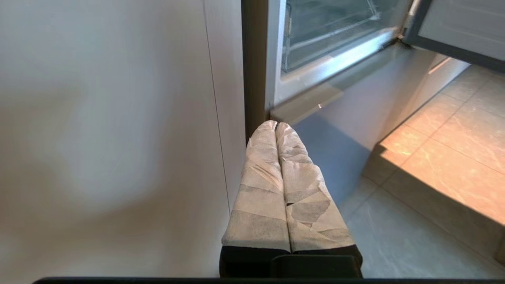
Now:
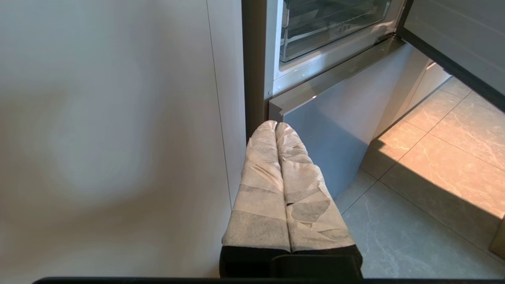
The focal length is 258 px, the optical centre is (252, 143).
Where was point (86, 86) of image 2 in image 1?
[72, 105]
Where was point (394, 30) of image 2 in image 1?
[398, 35]
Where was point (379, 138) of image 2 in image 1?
[381, 143]
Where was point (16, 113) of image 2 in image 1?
out of view
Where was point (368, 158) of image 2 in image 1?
[370, 164]
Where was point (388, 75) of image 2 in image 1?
[392, 82]
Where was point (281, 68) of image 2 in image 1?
[282, 78]
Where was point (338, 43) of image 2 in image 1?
[342, 50]
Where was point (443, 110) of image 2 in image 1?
[445, 114]
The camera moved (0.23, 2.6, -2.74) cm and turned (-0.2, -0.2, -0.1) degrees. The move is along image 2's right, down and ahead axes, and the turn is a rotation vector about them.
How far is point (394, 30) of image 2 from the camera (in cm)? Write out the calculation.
In image 1: (398, 35)
Lens distortion: small
With the camera's turn undone = (398, 35) rotated by (0.2, 0.2, 0.1) degrees = (400, 34)
Shift in x = 400 - 394 = 6 px, too small to triangulate
Depth by eye ≈ 81.3 cm
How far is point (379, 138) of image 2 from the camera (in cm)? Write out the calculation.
In image 1: (381, 143)
Lens distortion: small
With the camera's turn undone = (381, 143) rotated by (0.2, 0.2, 0.1) degrees = (382, 142)
Shift in y = 142 - 138 = 4 px, too small to triangulate
Depth by eye ≈ 159.3 cm
